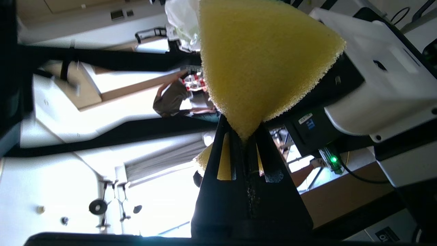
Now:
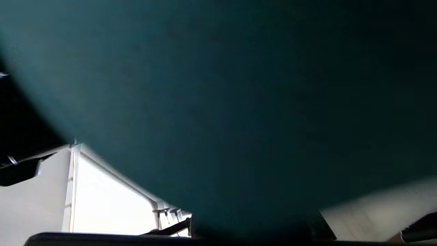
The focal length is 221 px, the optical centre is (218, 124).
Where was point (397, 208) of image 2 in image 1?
[406, 83]
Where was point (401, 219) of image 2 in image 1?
[410, 90]
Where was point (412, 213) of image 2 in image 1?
[416, 90]
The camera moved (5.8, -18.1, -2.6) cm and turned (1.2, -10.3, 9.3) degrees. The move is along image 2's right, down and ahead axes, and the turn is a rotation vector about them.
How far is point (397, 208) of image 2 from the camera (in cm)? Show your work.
In image 1: (406, 83)
Lens distortion: small
With the camera's turn undone = (406, 83) rotated by (-1.2, 10.3, -9.3) degrees = (475, 41)
Disparity in y = 41 − 208 = -167 px
Pixels from centre = 41 − 124 = -83 px
Depth = (focal length × move down − pixels from centre × move ahead) ÷ disparity = (221 × (-18.1) − (-83) × (-2.6)) ÷ (-167) = (-4000.1 − 215.8) ÷ (-167) = -4215.9 ÷ (-167) = 25.2 cm
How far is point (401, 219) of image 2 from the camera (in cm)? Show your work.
In image 1: (410, 90)
Lens distortion: small
With the camera's turn undone = (410, 90) rotated by (-1.2, 10.3, -9.3) degrees = (482, 48)
Disparity in y = 48 − 219 = -171 px
Pixels from centre = 48 − 124 = -76 px
Depth = (focal length × move down − pixels from centre × move ahead) ÷ disparity = (221 × (-18.1) − (-76) × (-2.6)) ÷ (-171) = (-4000.1 − 197.6) ÷ (-171) = -4197.7 ÷ (-171) = 24.5 cm
